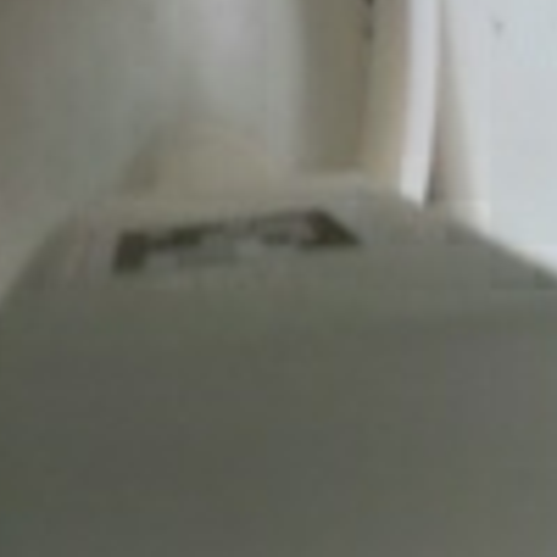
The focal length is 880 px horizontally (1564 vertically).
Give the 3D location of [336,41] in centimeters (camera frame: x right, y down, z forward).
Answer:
(0.8, -1.9, 12.7)

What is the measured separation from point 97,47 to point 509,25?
56 millimetres

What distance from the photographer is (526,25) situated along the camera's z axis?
10.8 cm

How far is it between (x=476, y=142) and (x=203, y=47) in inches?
1.54

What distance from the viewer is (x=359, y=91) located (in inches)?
5.04

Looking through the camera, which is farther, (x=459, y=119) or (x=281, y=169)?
(x=281, y=169)

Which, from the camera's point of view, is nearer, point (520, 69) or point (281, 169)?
point (520, 69)

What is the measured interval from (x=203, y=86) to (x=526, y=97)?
0.145 ft

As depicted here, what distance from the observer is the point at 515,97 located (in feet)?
0.361

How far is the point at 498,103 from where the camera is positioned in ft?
0.361

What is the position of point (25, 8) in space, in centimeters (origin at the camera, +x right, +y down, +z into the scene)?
(-3.6, -2.2, 12.2)

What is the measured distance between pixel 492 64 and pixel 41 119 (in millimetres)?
62

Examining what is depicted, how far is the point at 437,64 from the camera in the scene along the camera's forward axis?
11.0 cm

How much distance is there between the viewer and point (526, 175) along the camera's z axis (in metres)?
0.113

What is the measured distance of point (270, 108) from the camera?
0.129 meters

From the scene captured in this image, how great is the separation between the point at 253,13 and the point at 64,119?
1.14 inches

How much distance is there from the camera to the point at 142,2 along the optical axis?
0.124m

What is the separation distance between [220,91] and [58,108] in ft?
0.078

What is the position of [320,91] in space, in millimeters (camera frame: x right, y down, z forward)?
(6, -15, 129)

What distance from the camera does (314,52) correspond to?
0.418ft
